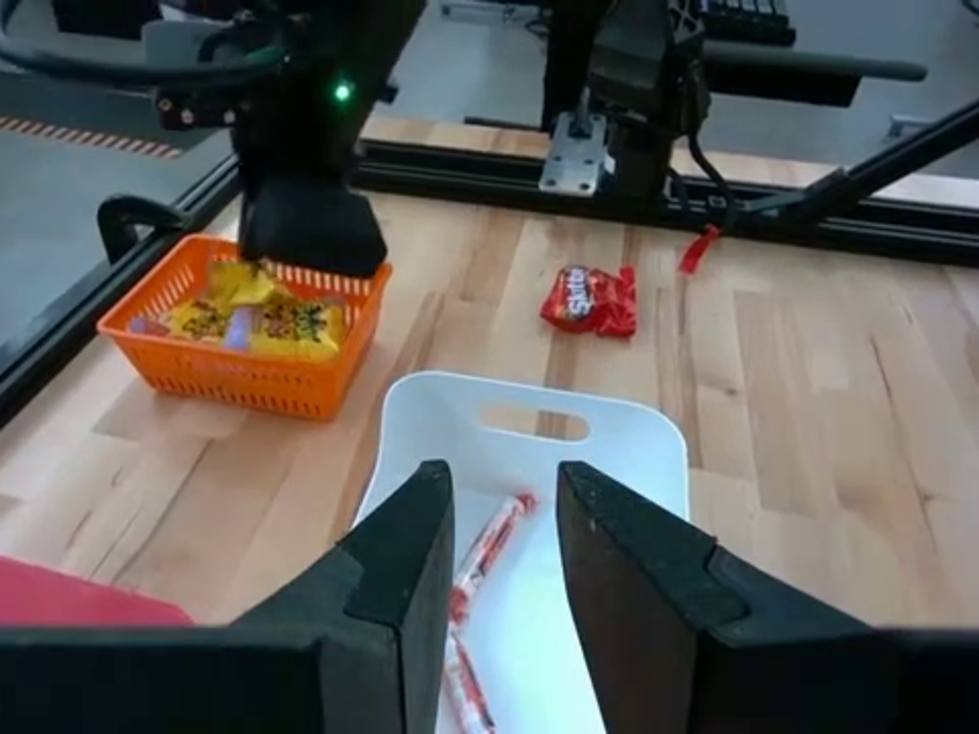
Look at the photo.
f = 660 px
<question>i need the depth for the thin red-and-white candy stick at (478, 561)</question>
<answer>12.6 inches</answer>
<question>By how much, and which way, is the shiny red packet off to the side of the gripper?</question>
<answer>Right 3.7 inches</answer>
<question>Estimate how far the white bin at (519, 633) sits to the left or right of the gripper tips.</question>
<answer>Right 0.9 inches</answer>
